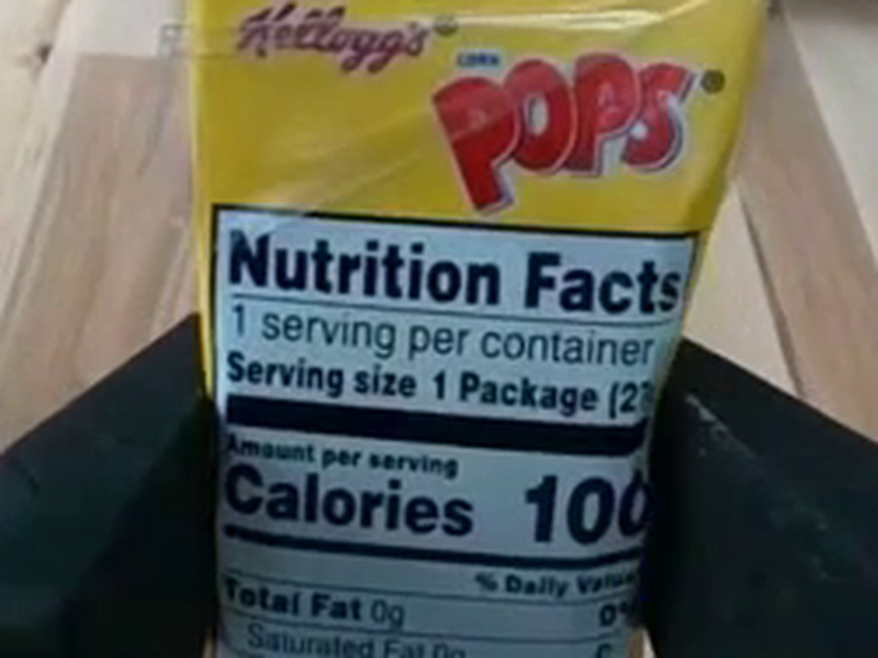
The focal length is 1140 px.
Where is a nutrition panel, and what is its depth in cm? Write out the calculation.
Location: (246, 547)
Endpoints: (222, 496), (648, 519)
Span in the image = √((648 − 222)² + (519 − 496)²) = 427 px
Actual span ≈ 3.3 cm
Distance from the camera = focal length × actual span / span in the image = 1140 × 3.3 / 427 = 8.8 cm
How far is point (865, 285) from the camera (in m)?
0.395
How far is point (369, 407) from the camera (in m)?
0.086
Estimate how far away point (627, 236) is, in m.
0.082
